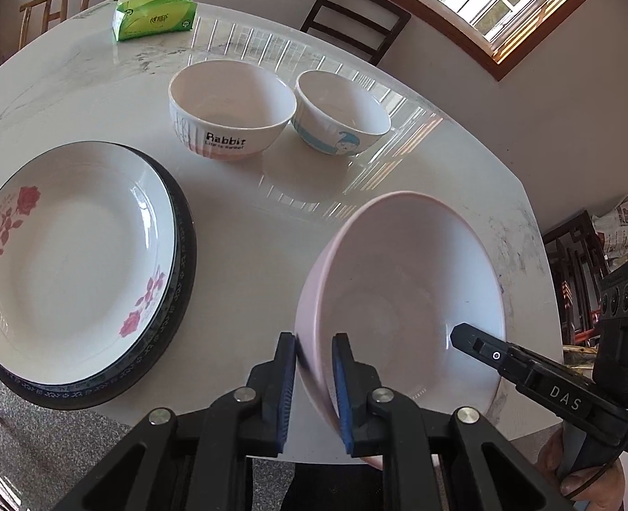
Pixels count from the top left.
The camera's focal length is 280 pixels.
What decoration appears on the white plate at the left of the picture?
The plate is decorated with pinkish-red flowers.
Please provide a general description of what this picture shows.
The picture shows black gripper jaws near a large pale pink bowl on a white marbled table, with smaller bowls, a floral plate and a green package also on the table.
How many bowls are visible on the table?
Three bowls.
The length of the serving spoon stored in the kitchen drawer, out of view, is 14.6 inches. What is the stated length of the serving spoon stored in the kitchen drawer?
14.6 inches.
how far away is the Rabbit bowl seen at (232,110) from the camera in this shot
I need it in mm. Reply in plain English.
Roughly 256 mm from the viewpoint.
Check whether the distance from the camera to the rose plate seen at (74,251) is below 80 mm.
no
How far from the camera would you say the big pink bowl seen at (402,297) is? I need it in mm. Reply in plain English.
The big pink bowl seen at (402,297) sits about 188 mm away.
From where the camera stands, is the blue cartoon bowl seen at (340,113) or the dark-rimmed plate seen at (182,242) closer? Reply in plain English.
Going with the dark-rimmed plate.
